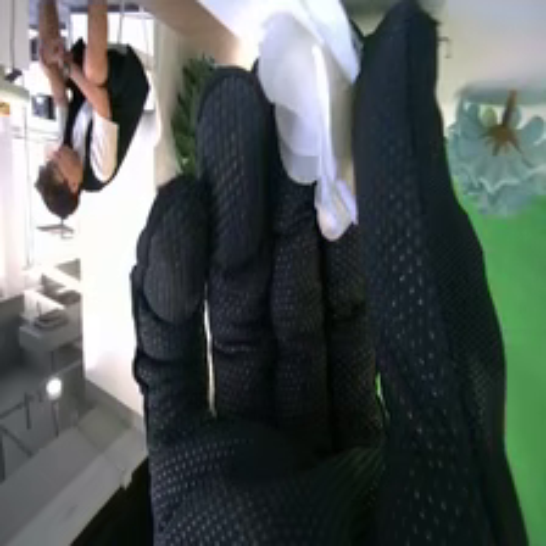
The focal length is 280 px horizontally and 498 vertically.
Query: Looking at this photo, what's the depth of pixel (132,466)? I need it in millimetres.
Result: Around 2877 mm
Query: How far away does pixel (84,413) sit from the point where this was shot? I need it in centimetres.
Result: Around 326.4 cm
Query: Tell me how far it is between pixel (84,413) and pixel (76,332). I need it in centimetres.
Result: Around 105.0 cm
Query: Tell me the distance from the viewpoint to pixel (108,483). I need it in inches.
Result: Around 107.2 in
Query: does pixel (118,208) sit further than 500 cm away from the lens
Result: No
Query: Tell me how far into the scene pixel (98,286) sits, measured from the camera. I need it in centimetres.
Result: Around 313.3 cm
